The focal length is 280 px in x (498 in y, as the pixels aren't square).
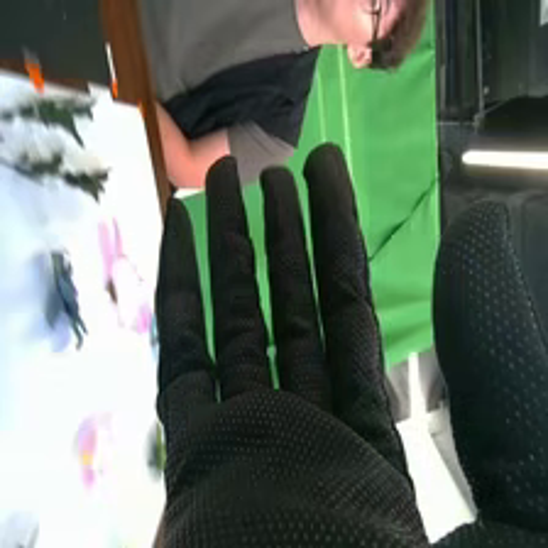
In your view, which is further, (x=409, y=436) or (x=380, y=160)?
(x=409, y=436)

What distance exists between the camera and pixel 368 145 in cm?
140.8

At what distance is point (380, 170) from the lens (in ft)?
4.66

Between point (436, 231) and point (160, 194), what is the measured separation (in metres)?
1.43

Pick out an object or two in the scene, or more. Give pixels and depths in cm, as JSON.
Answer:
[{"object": "white sheet", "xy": [37, 368], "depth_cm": 21.0}]

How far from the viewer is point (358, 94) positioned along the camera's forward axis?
137.6 centimetres

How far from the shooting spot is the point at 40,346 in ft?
0.70

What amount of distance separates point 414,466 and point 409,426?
1.257 feet

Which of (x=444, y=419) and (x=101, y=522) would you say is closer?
(x=101, y=522)

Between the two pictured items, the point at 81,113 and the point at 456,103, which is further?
the point at 456,103

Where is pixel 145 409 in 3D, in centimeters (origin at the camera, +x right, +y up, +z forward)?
(-16.1, -9.5, 33.9)

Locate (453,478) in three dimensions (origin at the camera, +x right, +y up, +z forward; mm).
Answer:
(1728, -1132, 2672)

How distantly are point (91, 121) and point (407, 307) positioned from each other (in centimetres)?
150.8

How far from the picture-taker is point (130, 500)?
0.29m

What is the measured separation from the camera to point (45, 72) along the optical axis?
248 mm

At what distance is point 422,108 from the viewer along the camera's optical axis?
1388 mm

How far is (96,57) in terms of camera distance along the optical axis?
323mm

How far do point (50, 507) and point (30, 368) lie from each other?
61 millimetres
